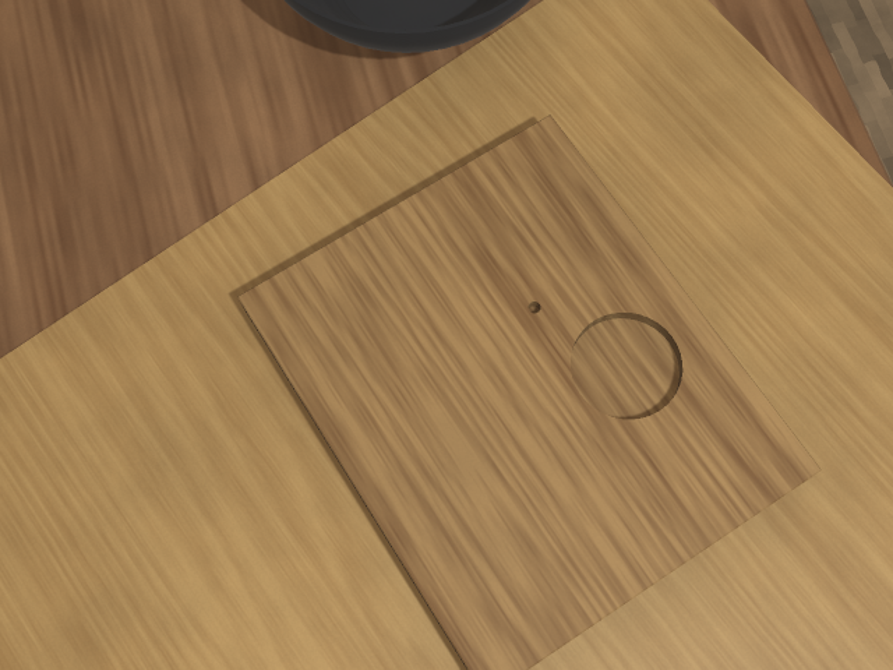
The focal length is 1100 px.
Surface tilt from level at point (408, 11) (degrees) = 0
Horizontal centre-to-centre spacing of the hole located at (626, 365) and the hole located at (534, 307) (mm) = 39
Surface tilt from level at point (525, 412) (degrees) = 0
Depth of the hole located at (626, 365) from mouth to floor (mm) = 6
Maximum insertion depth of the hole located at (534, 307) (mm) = 5
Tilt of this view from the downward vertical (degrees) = 19
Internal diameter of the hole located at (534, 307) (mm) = 5
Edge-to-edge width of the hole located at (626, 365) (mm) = 40
